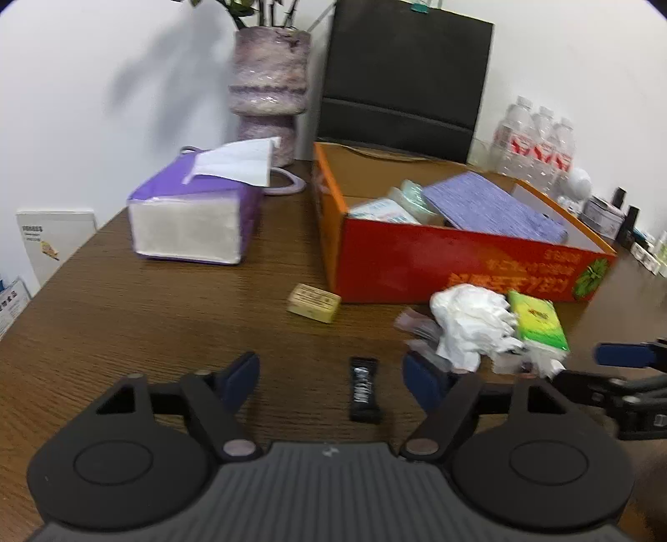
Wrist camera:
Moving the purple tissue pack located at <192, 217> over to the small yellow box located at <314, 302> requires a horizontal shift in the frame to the right.
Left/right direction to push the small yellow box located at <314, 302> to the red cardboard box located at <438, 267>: right.
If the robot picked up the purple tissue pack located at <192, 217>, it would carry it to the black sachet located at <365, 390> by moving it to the right in the frame.
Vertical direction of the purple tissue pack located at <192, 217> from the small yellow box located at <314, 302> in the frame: up
